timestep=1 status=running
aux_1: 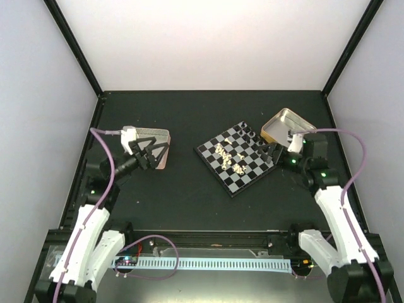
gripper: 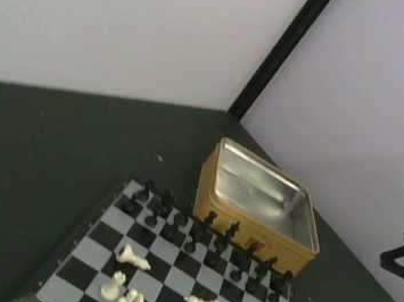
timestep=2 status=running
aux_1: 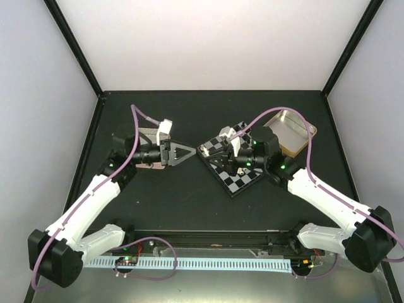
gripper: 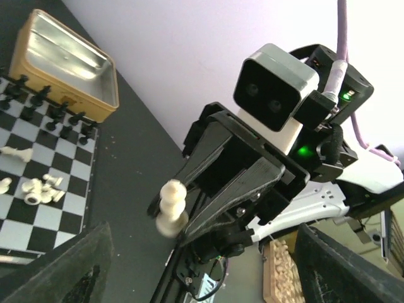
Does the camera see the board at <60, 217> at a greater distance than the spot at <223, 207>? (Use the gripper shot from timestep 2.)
Yes

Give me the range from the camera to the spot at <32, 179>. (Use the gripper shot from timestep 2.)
34.1 centimeters

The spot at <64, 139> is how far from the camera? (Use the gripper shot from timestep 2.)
42.0 centimeters

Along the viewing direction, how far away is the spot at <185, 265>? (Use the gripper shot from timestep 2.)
50.4 centimeters

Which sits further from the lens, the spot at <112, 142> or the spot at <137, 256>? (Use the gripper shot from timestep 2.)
The spot at <112, 142>

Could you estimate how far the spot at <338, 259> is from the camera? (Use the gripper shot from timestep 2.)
6.6 centimeters

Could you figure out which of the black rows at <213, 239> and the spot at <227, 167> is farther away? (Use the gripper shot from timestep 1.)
The spot at <227, 167>

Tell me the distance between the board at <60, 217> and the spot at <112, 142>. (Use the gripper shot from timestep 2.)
22.5 centimeters

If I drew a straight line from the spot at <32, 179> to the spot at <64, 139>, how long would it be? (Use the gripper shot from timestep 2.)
9.8 centimeters

